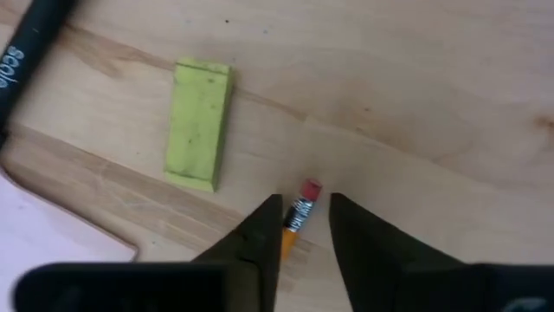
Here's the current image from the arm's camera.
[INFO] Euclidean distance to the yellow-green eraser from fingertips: 5.1 cm
